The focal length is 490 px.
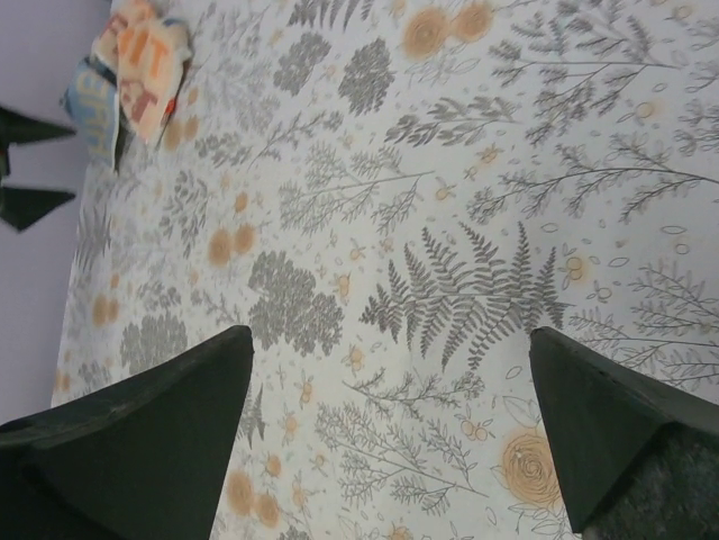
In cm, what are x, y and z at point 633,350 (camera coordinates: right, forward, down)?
(14.9, 25.4, 4.4)

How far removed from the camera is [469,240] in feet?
1.073

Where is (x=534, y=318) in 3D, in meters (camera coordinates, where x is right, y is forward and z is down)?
(0.108, 0.292, 0.030)

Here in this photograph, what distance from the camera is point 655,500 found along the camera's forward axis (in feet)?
0.245

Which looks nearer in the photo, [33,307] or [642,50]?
[642,50]

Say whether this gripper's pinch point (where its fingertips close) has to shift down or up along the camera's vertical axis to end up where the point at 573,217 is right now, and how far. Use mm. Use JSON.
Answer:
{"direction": "up", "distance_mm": 50}

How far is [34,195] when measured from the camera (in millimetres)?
621

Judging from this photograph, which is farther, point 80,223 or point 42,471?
point 80,223

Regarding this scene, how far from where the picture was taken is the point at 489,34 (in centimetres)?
33.3

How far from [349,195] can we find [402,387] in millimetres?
160

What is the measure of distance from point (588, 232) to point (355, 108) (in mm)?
220

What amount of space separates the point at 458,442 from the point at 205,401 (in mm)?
242

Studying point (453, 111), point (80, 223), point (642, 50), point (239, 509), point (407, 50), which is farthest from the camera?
point (80, 223)

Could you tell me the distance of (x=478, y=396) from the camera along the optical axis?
0.311 metres

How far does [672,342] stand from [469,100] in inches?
7.99

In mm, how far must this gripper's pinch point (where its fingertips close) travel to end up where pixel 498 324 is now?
178

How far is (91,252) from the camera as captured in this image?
28.34 inches

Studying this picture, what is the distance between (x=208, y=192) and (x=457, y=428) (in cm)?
36.8

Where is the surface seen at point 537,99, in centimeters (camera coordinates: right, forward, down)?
(11.4, 30.5, -10.9)

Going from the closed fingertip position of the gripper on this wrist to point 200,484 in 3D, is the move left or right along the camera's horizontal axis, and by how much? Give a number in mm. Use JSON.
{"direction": "left", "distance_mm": 46}

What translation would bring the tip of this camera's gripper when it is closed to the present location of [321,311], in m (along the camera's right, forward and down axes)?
(-0.040, 0.262, 0.015)

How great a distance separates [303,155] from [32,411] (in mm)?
660

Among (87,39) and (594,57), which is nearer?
(594,57)

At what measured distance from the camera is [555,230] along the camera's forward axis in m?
0.289

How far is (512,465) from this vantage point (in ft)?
0.957

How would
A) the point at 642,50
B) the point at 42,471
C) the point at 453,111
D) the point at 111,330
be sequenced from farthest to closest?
the point at 111,330 > the point at 453,111 > the point at 642,50 > the point at 42,471

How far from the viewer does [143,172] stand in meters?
0.642
